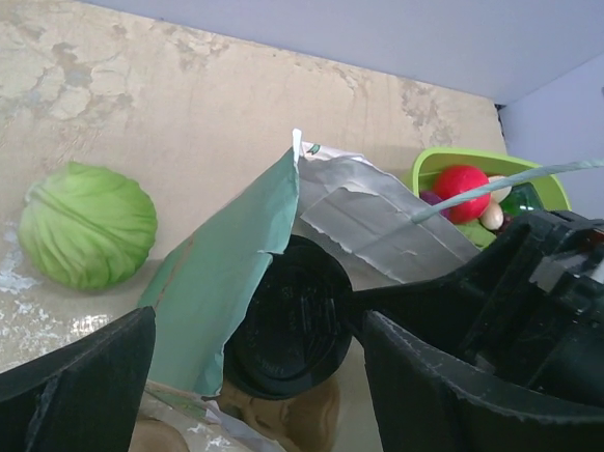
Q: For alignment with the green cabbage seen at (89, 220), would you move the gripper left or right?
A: Left, as far as I can tell.
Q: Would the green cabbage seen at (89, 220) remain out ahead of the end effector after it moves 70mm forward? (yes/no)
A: yes
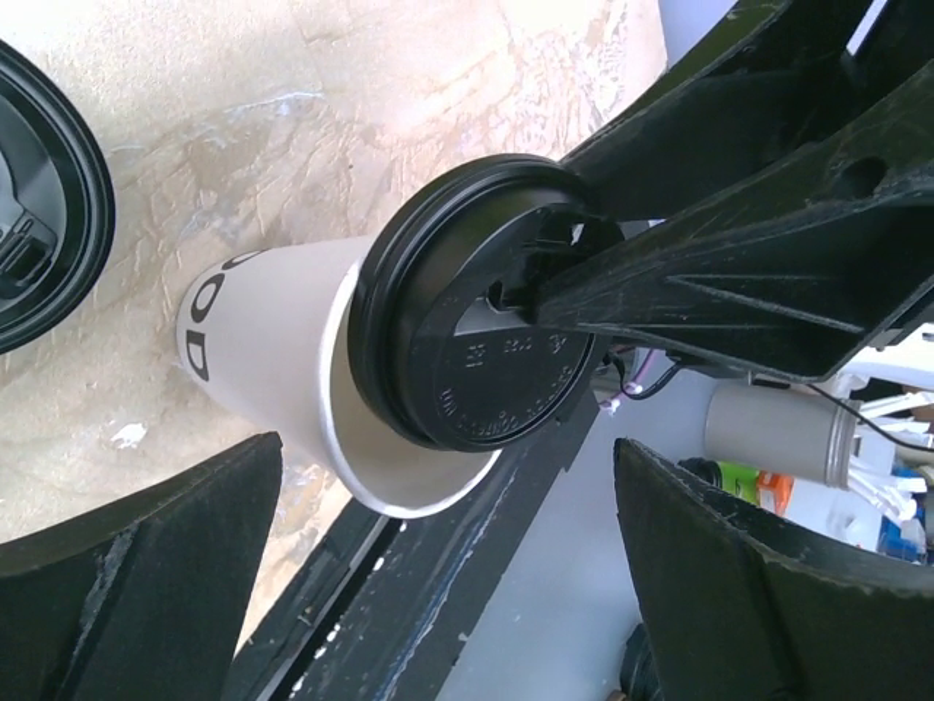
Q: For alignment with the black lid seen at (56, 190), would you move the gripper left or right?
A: Left, as far as I can tell.
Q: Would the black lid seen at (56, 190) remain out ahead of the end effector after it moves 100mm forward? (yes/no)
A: no
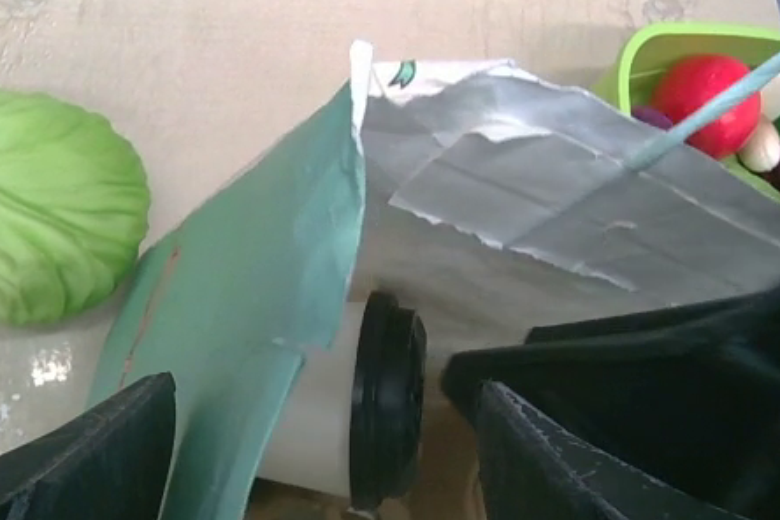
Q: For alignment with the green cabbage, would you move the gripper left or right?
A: Left, as far as I can tell.
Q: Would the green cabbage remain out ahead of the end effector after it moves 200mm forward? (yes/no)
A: no
